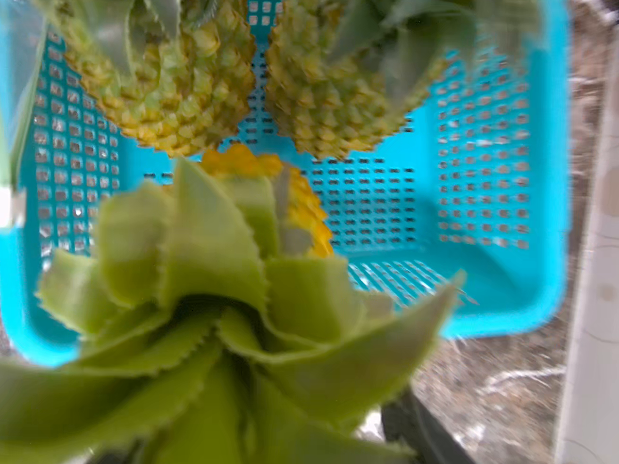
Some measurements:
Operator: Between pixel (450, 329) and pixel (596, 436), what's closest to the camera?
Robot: Pixel (450, 329).
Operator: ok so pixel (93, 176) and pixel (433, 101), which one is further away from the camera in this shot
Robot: Pixel (433, 101).
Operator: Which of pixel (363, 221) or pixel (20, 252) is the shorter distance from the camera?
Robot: Pixel (20, 252).
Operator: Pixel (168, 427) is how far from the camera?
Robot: 6.6 centimeters.
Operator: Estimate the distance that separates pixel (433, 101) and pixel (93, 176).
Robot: 30.4 centimeters.
